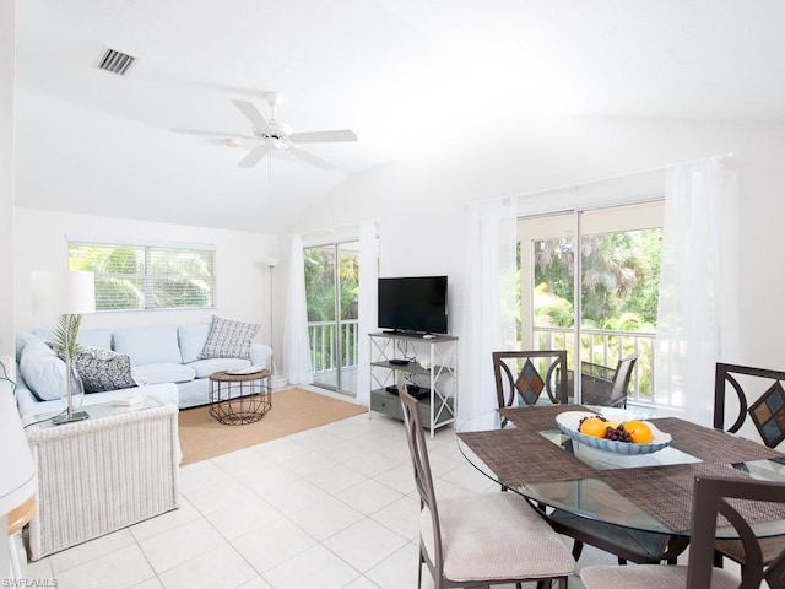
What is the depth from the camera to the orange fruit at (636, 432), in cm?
151.7
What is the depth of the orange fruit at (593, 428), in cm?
160.4
